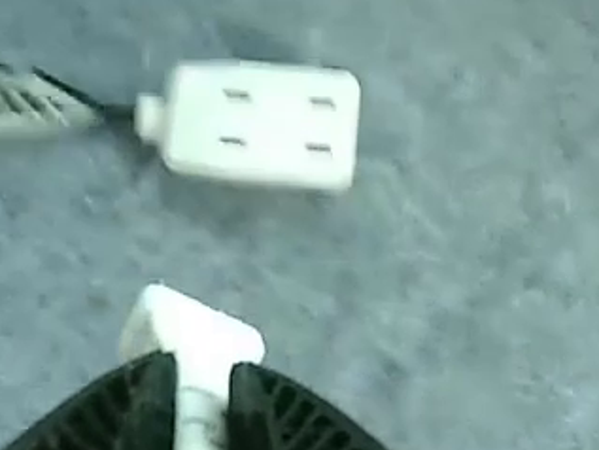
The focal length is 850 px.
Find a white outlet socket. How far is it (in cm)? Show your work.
Location: (250, 123)
Endpoints: (139, 115), (357, 131)
Apparent span = √((357 - 139)² + (131 - 115)²) = 219 px
Physical span ≈ 5.7 cm
Depth = focal length · physical span / apparent span = 850 · 5.7 / 219 = 22.1 cm
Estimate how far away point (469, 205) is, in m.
0.238
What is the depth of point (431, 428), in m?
0.231
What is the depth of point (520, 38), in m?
0.245
